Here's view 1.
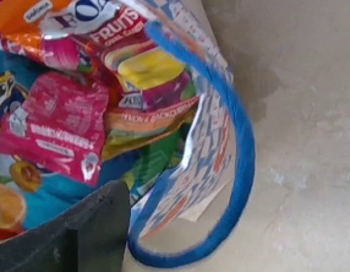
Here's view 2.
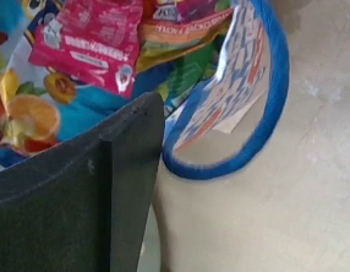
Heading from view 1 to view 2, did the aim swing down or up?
down

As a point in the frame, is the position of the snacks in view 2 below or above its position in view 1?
above

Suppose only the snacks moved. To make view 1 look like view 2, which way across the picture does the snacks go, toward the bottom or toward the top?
toward the top

